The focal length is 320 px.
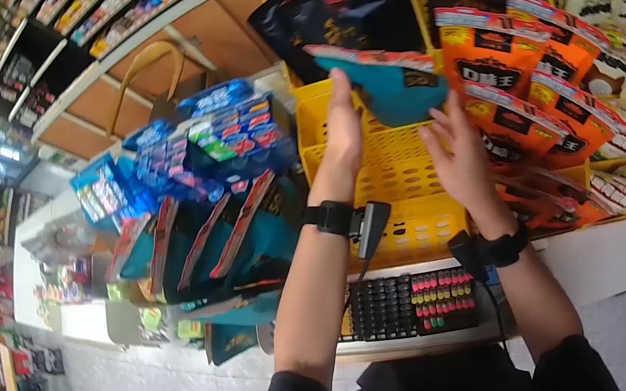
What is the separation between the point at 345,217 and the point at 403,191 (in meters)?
0.29

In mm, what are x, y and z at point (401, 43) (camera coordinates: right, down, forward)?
(155, -277, 516)

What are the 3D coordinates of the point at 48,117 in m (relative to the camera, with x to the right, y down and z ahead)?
(-2.129, -0.680, 1.865)

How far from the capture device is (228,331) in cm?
62.5

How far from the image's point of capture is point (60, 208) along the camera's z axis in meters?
1.37

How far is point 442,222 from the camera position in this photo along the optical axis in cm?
63.8

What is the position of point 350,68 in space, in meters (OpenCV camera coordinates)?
(0.046, -0.163, 0.384)

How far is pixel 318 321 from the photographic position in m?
0.33

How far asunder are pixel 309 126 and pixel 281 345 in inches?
14.53

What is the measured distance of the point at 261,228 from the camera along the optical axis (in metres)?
0.44

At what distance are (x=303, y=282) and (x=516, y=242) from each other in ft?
0.81

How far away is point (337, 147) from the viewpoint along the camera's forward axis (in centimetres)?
36.2

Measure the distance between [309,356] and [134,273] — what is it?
0.41 m

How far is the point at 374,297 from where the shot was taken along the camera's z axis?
53.6 centimetres

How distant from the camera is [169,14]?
4.660 ft

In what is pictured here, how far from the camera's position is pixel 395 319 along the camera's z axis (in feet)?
1.68

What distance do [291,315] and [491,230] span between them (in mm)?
245
